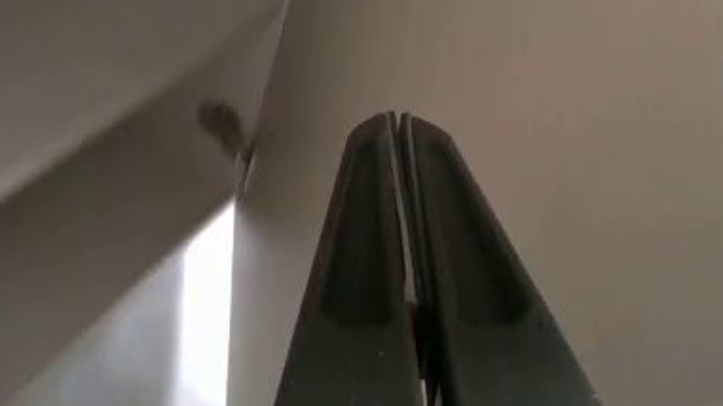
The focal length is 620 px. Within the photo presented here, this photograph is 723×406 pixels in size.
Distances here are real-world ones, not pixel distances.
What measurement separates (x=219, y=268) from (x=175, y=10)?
0.41 m

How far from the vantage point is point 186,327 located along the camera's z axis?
74.6cm

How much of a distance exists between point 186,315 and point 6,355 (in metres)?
0.23

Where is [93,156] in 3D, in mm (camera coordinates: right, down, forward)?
(-296, -52, 677)

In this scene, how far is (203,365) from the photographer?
73.3 centimetres

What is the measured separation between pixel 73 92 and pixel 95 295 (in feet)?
0.91

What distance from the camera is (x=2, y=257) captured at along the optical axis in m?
0.59

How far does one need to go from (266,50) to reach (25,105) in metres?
0.23

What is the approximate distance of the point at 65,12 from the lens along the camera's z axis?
424mm

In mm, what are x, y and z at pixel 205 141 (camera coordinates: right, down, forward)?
(-170, -68, 670)

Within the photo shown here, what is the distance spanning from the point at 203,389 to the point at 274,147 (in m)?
0.31

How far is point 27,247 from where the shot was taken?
23.68 inches

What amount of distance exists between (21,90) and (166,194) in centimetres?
31.5

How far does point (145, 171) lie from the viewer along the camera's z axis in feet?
2.27

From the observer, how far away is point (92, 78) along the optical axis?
0.40 m

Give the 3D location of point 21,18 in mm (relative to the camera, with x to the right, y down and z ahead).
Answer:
(-232, -126, 411)

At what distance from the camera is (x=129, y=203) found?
26.22 inches

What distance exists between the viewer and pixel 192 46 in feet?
1.46
